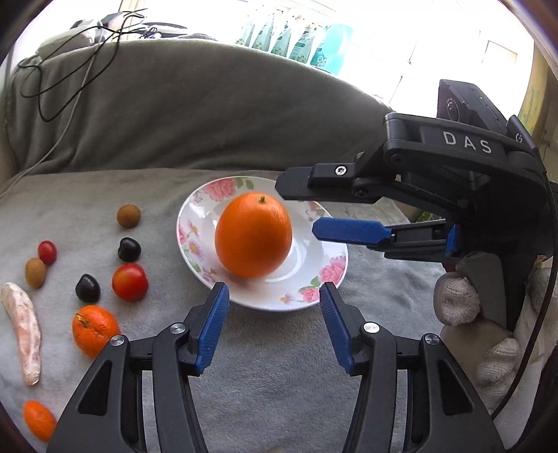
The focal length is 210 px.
Prompt: If the large orange at (254, 235) stays put and the longan is nudged so they touch, which way is the longan nudged, left or right, as the camera sees it?
Response: right

Prompt: With pixel x growing to the right, is the x of the cherry tomato at (130, 281) minus the x of the large orange at (254, 235) positive or negative?
Response: negative

Prompt: If you read the photo like a line of English text, does the longan come after or before the middle?
Response: before

